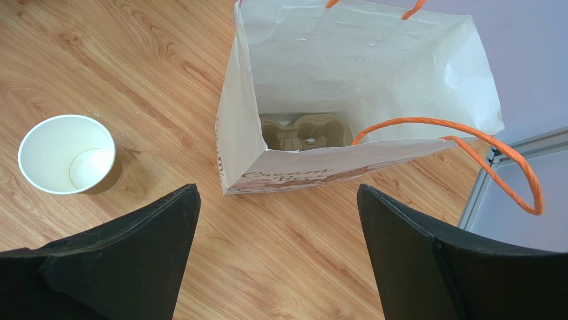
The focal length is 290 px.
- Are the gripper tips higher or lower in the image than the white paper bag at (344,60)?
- In the image, the gripper tips appear lower than the white paper bag at (344,60).
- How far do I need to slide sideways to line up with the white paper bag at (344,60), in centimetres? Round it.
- 7 centimetres right.
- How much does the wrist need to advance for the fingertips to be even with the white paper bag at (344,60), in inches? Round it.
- 8 inches or so.
